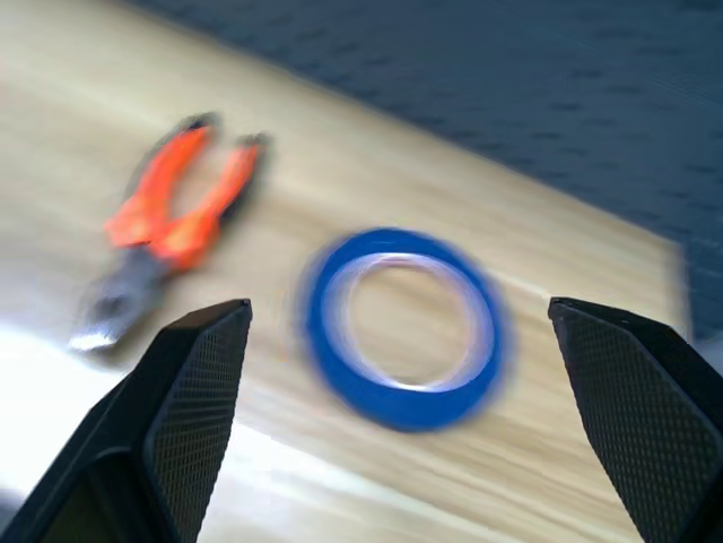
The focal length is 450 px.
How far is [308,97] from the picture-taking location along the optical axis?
31.9 centimetres

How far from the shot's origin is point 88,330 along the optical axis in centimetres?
18.9

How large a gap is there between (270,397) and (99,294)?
0.089 m

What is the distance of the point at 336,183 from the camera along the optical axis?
0.910 ft

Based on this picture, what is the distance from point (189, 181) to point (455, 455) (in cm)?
19.7

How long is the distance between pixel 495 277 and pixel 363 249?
84mm

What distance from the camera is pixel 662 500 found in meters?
0.066

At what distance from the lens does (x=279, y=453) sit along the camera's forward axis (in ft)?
0.612

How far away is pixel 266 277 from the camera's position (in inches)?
8.97

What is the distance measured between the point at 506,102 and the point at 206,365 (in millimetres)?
300

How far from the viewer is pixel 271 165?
10.62 inches

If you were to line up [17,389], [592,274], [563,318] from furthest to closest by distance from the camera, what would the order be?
[592,274], [17,389], [563,318]

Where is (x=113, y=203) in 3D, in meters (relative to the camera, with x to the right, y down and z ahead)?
(-0.123, -0.035, 0.225)

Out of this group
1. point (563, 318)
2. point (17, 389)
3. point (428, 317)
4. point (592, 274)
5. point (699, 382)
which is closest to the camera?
point (699, 382)

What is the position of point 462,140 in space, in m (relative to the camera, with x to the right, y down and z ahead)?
(0.080, -0.098, 0.335)

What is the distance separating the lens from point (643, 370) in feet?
0.231

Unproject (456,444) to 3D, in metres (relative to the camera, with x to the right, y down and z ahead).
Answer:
(0.047, 0.081, 0.208)

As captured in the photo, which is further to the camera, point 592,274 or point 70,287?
point 592,274

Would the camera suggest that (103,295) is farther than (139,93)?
No

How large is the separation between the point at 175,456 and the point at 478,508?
17.3 centimetres

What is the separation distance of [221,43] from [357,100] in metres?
0.105

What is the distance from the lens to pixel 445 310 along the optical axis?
0.248 meters

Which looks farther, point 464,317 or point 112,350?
point 464,317
